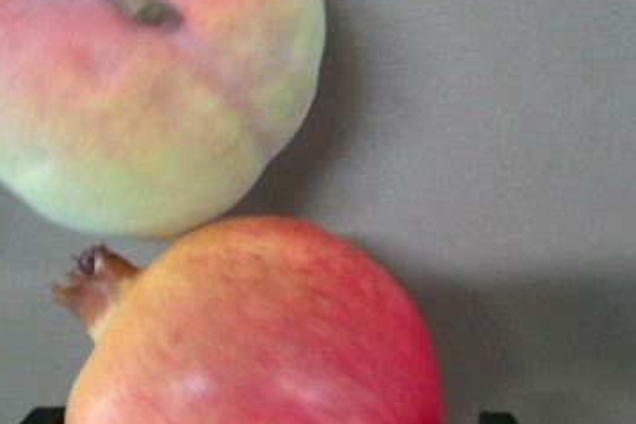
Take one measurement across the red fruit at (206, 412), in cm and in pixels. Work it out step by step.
Real size ≈ 6.9 cm
Opposite edges: (65, 421), (440, 398)
Size in the image = √((440 − 65)² + (421 − 398)²) = 376 px
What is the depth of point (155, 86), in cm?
12.2
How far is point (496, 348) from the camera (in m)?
0.178
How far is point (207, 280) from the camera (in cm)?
12.4
